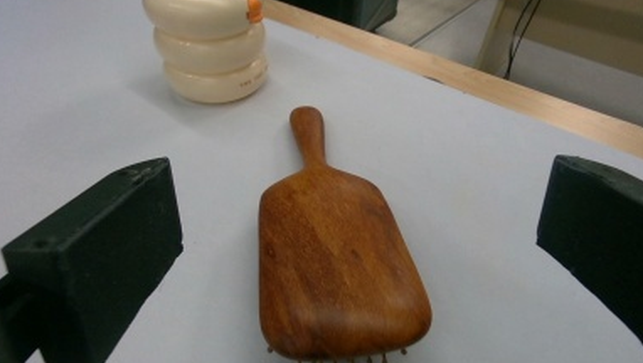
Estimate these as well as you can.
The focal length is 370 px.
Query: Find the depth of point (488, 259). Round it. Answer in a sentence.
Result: It's 25 cm away.
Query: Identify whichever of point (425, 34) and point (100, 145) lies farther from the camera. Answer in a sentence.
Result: Point (425, 34), it's more distant.
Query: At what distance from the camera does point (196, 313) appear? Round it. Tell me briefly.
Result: Roughly 22 cm from the viewpoint.
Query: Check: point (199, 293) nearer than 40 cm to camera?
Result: Yes
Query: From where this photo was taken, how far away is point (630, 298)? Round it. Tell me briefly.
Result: Somewhere near 7 cm.
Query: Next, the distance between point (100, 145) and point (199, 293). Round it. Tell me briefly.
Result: Close to 17 cm.
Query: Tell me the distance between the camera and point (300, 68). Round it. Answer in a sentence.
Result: Its depth is about 42 cm.
